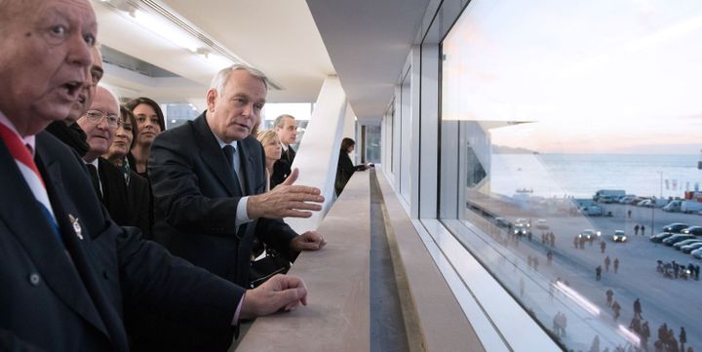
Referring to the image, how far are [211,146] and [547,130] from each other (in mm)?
1357

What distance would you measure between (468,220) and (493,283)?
1.38 meters

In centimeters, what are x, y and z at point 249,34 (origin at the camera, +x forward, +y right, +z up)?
(579, -137, 191)

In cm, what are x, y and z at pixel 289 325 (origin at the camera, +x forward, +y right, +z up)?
(124, -18, -43)

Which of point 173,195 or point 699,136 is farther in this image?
point 173,195

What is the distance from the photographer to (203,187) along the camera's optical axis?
1.82 meters

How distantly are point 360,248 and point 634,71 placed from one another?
60.3 inches

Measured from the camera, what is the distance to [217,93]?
78.0 inches

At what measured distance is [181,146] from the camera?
1758 millimetres

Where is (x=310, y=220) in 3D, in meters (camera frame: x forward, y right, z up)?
(4.93, -0.46, -0.51)

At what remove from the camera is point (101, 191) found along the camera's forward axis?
1.88 m

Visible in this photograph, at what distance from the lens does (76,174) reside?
1021 millimetres

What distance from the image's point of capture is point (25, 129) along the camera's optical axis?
83 cm

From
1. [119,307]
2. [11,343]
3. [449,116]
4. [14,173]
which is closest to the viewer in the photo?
[11,343]

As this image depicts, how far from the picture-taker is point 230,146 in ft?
6.47

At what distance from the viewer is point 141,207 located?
204cm

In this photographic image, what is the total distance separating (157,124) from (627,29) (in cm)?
281

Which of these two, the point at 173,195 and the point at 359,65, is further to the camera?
the point at 359,65

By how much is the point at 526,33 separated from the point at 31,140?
181cm

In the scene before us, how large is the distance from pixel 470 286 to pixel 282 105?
12984 millimetres

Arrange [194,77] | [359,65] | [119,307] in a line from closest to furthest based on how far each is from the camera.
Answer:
[119,307] < [359,65] < [194,77]

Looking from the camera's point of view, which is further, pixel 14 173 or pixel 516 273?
pixel 516 273

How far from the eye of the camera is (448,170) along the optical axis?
365 centimetres
